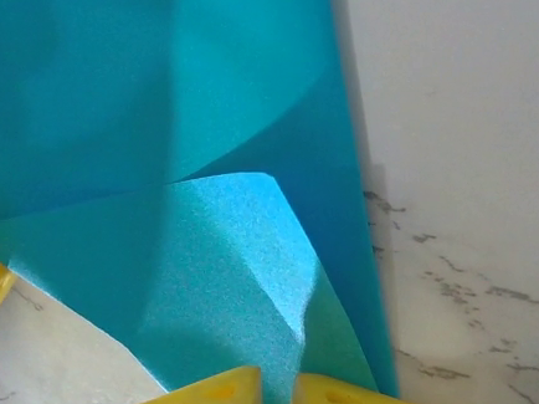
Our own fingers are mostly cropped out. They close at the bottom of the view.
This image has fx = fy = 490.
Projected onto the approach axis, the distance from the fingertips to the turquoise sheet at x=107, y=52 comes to 3.7 centimeters.
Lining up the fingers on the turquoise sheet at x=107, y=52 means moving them 3.8 centimeters left and 5.8 centimeters up.
